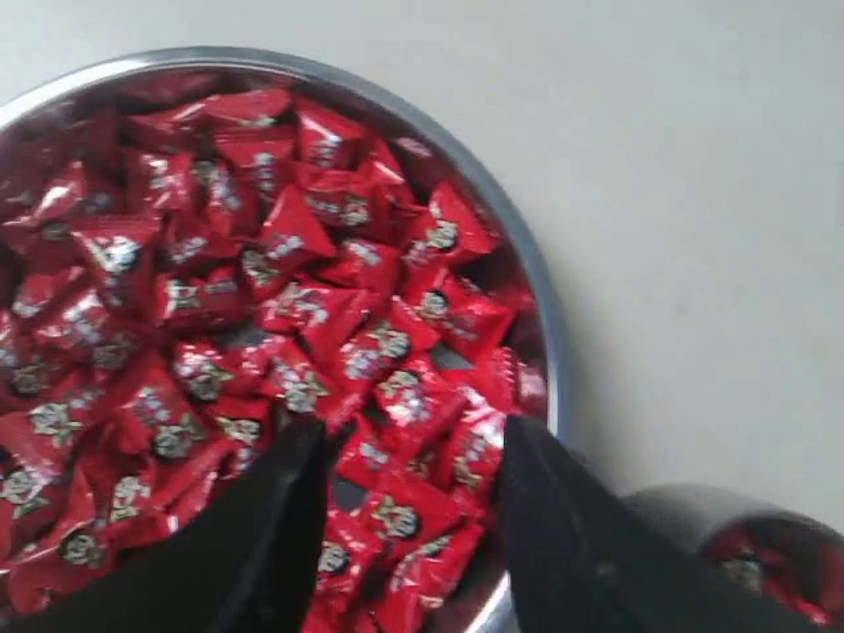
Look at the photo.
Q1. Estimate how far from the lens the cup near (739, 547) is. Answer in millimetres. Digits only.
A1. 192

Q2. What's the remaining forward stroke to the candies near (264, 303) (millimetres)? Digits only.
A2. 125

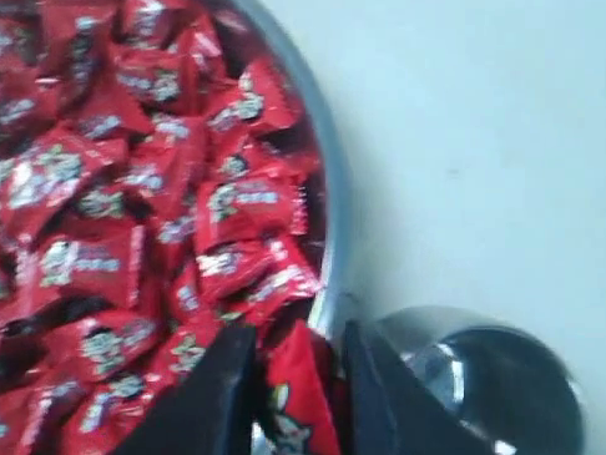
Q3. Estimate how far from the lens the steel bowl near (326, 197) is. Answer in millimetres. Digits only.
A3. 231

Q4. What's the remaining forward stroke to the small steel cup near (493, 385) (millimetres)? Digits only.
A4. 88

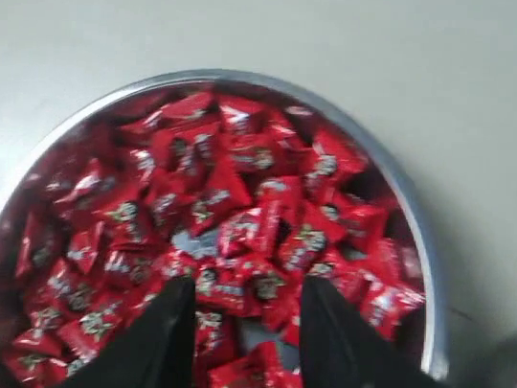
Q5. Estimate how far from the lens the heaped candies near (235, 215) is. Answer in millimetres. Digits only.
A5. 256

